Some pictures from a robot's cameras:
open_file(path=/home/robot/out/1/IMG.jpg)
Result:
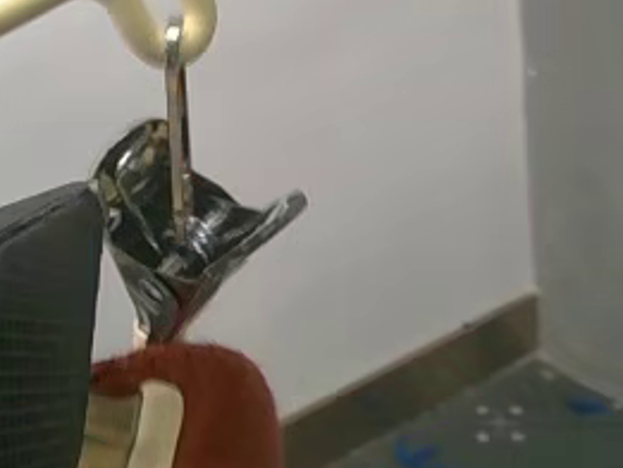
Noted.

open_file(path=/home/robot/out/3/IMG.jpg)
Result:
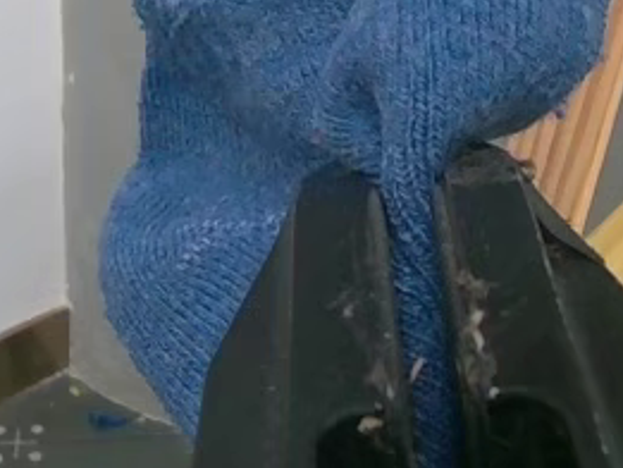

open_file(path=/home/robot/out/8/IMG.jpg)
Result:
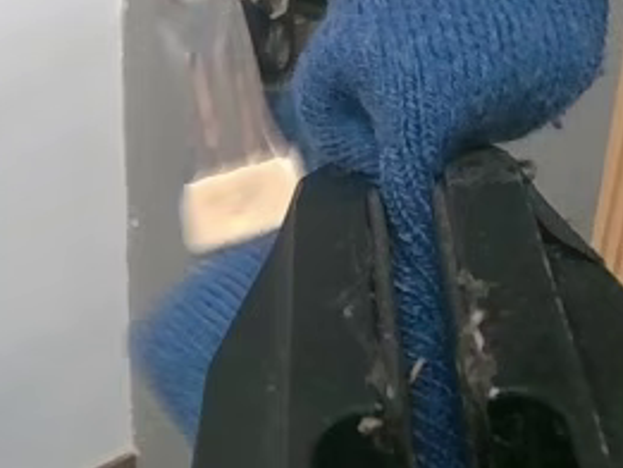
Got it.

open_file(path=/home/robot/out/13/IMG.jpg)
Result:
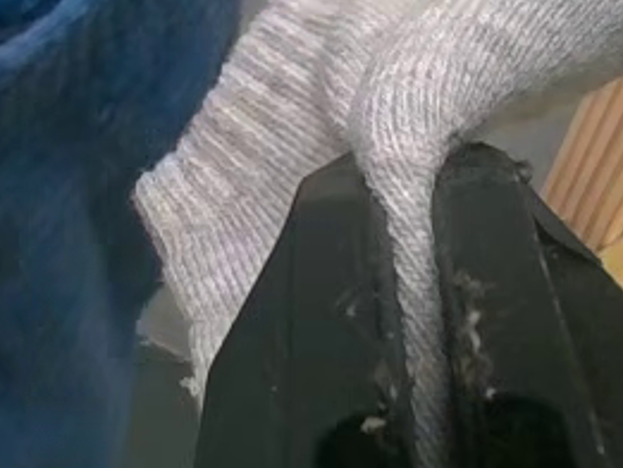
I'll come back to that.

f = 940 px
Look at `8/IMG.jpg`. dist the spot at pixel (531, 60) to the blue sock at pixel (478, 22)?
~0.7 cm

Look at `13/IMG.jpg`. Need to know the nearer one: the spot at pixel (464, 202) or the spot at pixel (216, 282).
The spot at pixel (464, 202)

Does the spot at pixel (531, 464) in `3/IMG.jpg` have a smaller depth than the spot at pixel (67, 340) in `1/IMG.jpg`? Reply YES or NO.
YES

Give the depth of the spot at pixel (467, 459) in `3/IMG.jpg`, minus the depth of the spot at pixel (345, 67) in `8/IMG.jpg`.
-3.0 cm

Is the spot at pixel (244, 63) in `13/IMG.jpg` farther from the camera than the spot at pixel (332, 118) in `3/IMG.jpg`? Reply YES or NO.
YES

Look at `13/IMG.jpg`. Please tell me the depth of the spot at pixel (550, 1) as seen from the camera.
~9.6 cm

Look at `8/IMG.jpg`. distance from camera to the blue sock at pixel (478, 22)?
~9.4 cm

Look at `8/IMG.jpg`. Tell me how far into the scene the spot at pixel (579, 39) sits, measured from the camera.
~9.7 cm

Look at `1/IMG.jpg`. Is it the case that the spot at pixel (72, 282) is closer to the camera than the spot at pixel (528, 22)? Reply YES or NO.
YES

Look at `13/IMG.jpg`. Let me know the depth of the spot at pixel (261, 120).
~12.1 cm

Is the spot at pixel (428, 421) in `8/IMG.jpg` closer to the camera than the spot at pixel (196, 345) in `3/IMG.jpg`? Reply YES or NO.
YES

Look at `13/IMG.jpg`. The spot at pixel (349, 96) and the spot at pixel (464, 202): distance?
~2.5 cm

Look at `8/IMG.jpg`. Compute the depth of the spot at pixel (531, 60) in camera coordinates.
~9.4 cm

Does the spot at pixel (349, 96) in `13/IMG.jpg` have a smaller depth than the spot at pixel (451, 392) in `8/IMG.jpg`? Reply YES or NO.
NO

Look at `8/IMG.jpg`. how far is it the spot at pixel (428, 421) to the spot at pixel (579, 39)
~4.5 cm

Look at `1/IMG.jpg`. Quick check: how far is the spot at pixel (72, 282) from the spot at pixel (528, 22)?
~91.9 cm

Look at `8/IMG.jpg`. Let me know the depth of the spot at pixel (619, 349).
~7.1 cm

